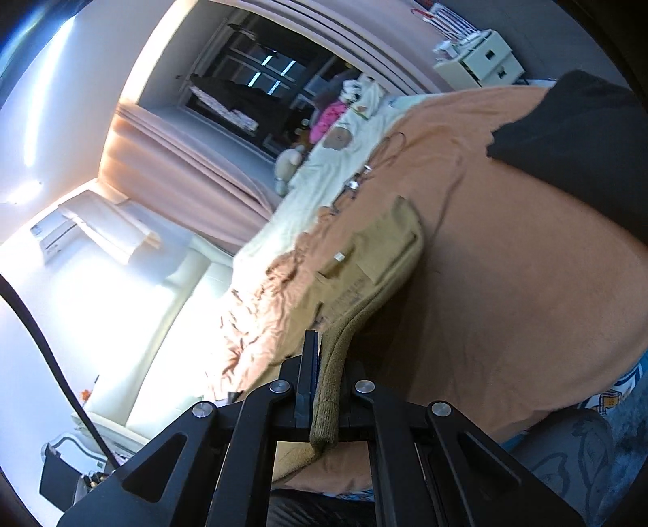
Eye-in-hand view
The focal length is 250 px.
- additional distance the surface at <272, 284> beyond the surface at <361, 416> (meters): 1.20
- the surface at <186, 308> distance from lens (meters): 1.67
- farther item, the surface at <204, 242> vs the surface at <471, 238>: surface at <204, 242>
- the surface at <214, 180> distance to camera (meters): 1.80
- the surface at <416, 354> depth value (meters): 0.33
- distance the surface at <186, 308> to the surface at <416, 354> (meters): 1.75
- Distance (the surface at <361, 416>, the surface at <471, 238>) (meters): 0.36
